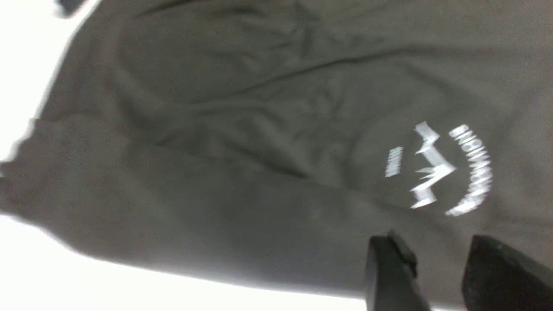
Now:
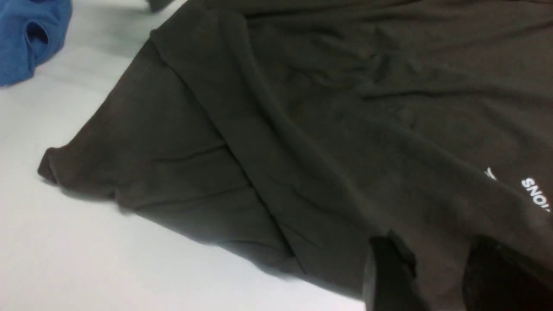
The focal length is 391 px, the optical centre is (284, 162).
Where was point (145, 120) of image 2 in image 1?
[71, 130]
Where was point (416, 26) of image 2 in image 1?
out of view
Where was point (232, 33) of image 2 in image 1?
[150, 25]
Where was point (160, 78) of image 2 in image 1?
[81, 84]
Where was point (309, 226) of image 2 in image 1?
[254, 210]
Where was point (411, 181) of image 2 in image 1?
[347, 149]
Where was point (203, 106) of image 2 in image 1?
[130, 106]
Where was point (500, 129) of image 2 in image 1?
[425, 85]
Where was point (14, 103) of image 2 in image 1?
out of view
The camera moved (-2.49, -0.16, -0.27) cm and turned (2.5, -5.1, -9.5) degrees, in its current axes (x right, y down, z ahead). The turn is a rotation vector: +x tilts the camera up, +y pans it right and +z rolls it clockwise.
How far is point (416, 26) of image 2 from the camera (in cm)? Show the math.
Match in image 1: out of view, so can't triangulate
Estimated depth ≈ 44.5 cm
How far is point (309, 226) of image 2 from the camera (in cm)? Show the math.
Match in image 1: (254, 210)
Lens distortion: small
Corrected for the turn = (254, 210) rotated by (-2.5, 5.1, 9.5) degrees = (280, 224)
Disparity in x = 280 - 309 = -29 px
Pixels from centre = 280 - 284 = -4 px
Depth = (focal length * move right - pixels from centre * move ahead) / disparity = (391 * (-2.49) - (-4) * (-0.27)) / (-29) = (-973.59 - 1.08) / (-29) = -974.67 / (-29) = 33.6 cm
